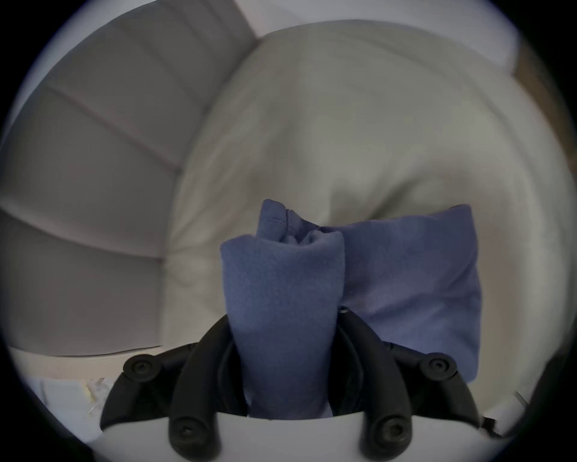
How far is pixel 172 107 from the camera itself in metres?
0.19

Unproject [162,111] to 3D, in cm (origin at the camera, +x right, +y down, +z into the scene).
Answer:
(-20.2, -19.3, 17.8)

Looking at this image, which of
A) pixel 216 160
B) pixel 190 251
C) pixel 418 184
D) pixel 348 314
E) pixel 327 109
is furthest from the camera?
pixel 216 160

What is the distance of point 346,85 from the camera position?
7.93 inches

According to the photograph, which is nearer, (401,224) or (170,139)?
(401,224)

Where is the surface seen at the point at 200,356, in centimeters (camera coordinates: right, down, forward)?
(-4.1, 5.8, 5.9)

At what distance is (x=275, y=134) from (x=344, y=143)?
0.335 feet

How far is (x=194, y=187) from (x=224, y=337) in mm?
261

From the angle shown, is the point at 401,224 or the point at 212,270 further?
the point at 212,270

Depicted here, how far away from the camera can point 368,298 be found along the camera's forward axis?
149 millimetres

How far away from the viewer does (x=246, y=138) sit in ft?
0.80

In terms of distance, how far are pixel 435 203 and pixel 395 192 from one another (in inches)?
1.81

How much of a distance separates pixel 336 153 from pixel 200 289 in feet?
0.83

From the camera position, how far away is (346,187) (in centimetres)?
16.8

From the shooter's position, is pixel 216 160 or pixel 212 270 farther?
pixel 216 160

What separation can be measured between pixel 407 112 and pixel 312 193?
18.2 centimetres

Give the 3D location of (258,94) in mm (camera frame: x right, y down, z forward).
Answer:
(-62, -277, 271)

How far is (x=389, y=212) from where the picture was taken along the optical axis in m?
0.15

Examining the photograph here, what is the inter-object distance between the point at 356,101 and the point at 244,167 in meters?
0.19

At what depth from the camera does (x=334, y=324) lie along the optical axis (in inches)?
3.63

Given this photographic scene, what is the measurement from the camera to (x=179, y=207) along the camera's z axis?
0.24 meters

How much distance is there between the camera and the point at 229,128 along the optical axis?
270 mm

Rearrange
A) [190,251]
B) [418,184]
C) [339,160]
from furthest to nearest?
[190,251] → [339,160] → [418,184]
